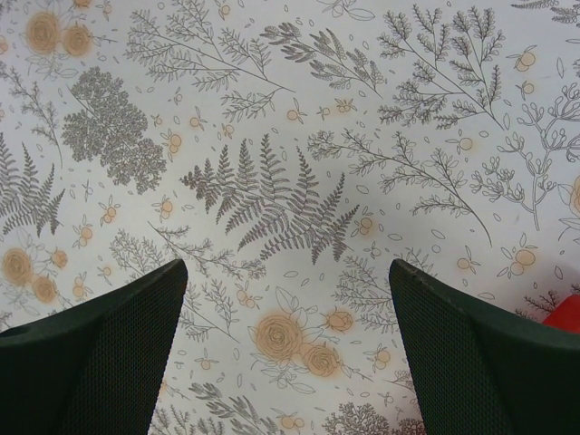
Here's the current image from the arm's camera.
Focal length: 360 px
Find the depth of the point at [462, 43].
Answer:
Approx. 25.8 cm
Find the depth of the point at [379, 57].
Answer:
Approx. 27.2 cm
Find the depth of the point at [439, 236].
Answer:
Approx. 27.2 cm
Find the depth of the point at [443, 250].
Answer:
Approx. 27.2 cm
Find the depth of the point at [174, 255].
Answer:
Approx. 32.6 cm
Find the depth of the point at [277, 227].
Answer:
Approx. 30.1 cm
